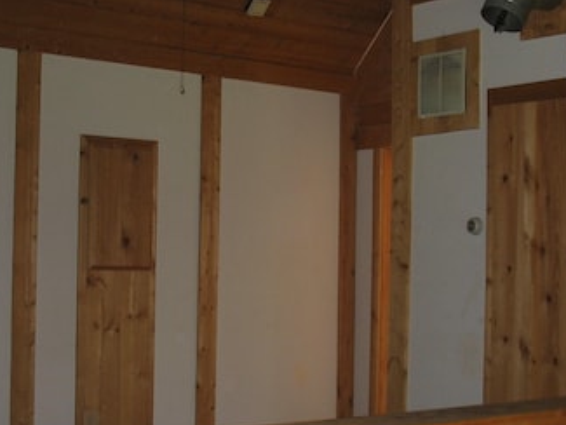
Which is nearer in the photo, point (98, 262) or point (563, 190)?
point (563, 190)

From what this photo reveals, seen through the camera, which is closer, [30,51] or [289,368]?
[30,51]

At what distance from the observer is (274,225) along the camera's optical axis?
6.19 meters

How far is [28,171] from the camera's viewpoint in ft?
16.5

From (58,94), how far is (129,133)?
19.6 inches

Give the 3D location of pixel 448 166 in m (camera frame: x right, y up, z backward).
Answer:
(0.80, 0.22, -4.66)

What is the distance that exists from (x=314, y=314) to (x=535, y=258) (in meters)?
2.34

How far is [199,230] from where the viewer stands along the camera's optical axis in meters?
5.79

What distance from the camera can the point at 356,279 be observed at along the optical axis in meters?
6.52

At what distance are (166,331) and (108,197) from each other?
2.93ft

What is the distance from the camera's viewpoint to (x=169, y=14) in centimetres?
548

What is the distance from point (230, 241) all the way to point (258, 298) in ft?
1.43

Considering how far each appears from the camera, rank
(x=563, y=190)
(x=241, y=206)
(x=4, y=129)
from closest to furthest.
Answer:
(x=563, y=190), (x=4, y=129), (x=241, y=206)

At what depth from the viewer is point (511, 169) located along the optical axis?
438 centimetres

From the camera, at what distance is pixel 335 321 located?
21.3 ft

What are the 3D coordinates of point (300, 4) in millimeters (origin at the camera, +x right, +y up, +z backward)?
(101, 1265, -5794)

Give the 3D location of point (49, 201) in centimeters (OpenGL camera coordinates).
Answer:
(-129, 6, -513)

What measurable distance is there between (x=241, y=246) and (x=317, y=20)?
150cm

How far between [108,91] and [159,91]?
36cm

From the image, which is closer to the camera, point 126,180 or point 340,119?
point 126,180

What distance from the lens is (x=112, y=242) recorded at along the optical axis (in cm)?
538

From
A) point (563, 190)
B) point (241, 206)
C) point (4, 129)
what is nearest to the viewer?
point (563, 190)

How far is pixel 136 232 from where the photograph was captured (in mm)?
5508
